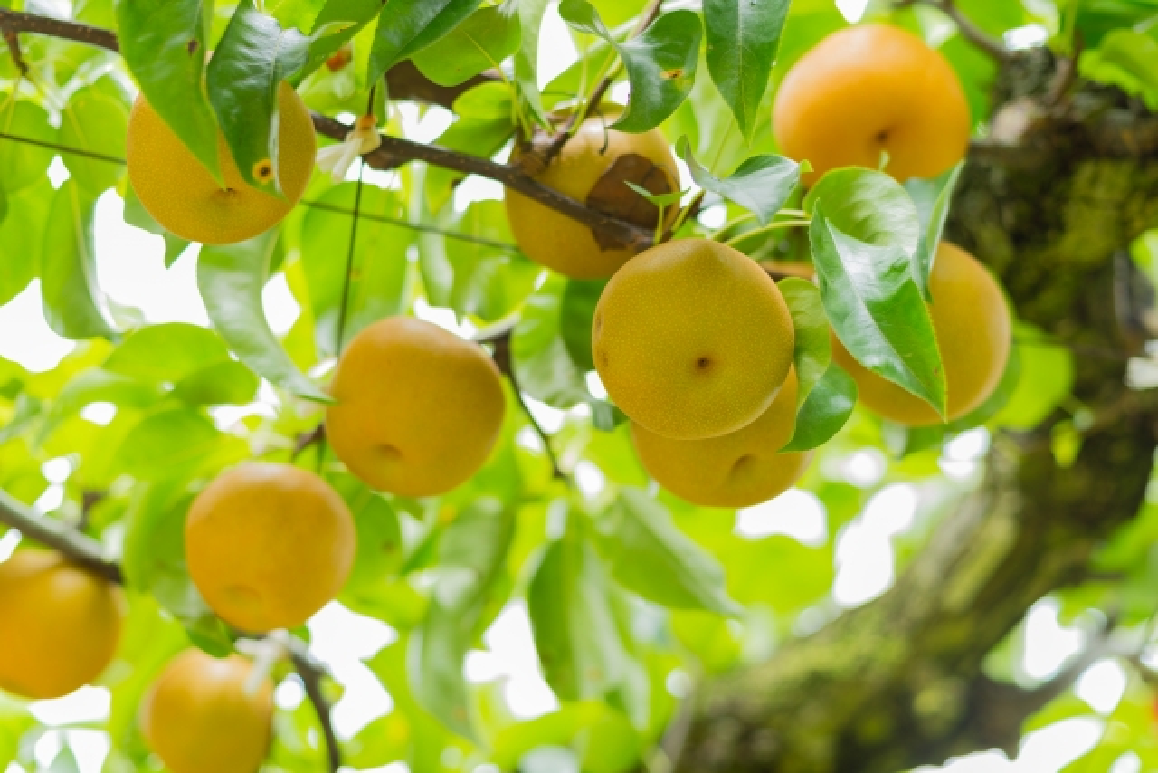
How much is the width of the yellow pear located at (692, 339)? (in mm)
approximately 82 mm

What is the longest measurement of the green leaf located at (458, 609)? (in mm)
approximately 131 mm

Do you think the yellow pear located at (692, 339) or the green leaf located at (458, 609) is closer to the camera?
the yellow pear

